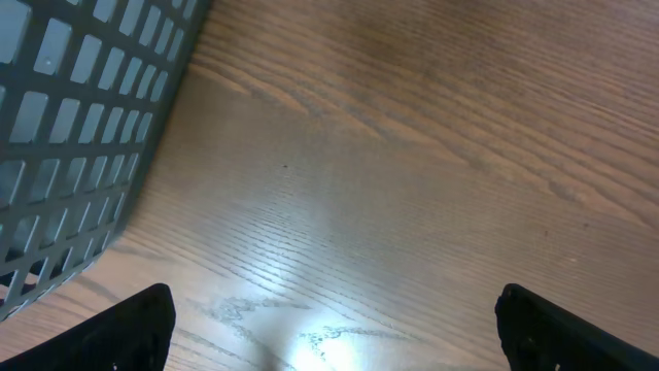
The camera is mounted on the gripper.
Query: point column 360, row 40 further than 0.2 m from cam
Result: Yes
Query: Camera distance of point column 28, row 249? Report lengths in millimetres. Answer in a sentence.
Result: Seen from the camera, point column 28, row 249 lies at a depth of 197 mm.
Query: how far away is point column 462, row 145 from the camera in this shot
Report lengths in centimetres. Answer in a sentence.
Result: The distance from the camera to point column 462, row 145 is 31.9 cm.
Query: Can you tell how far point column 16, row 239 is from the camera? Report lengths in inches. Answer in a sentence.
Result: The z-distance from the camera to point column 16, row 239 is 7.3 in.
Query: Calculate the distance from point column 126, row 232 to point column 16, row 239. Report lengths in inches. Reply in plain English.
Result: Straight-line distance, point column 126, row 232 to point column 16, row 239: 6.2 in.
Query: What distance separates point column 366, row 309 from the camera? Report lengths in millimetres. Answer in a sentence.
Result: Point column 366, row 309 lies at roughly 337 mm from the camera.
